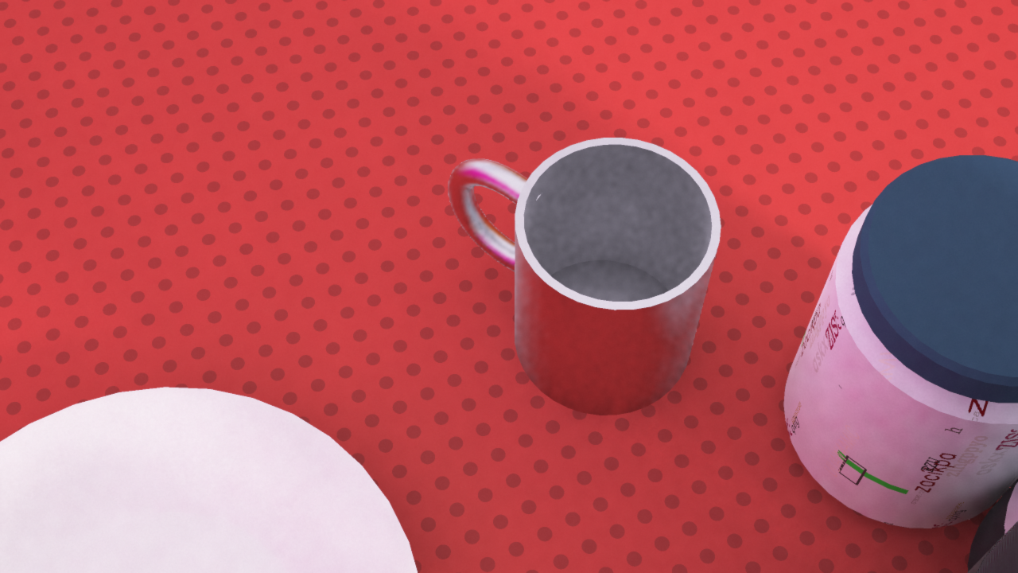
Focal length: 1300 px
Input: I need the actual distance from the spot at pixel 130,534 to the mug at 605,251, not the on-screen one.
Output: 20.9 cm
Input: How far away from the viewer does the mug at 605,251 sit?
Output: 51.6 cm
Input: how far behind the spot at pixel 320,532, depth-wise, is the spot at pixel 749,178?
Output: 9.0 cm
